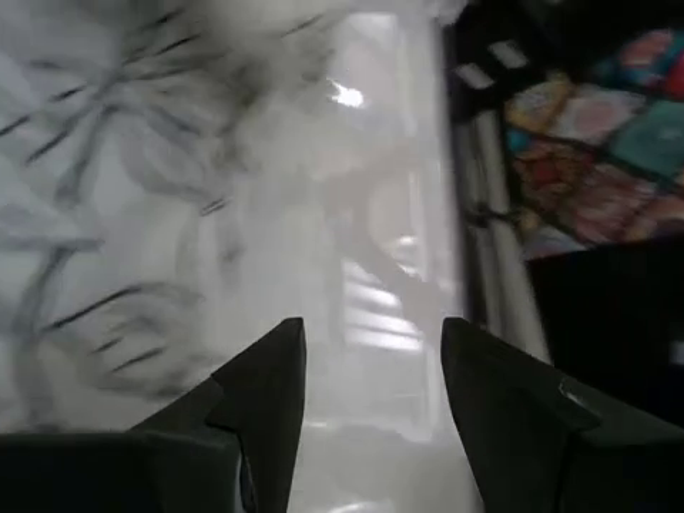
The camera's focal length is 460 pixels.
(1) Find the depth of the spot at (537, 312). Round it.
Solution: 7 ft
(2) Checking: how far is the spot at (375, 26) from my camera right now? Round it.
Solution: 1 ft
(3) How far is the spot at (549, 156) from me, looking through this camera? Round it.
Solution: 7 ft
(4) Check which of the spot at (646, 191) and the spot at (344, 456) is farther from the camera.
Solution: The spot at (646, 191)
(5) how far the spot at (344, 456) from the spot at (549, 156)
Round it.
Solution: 7 ft
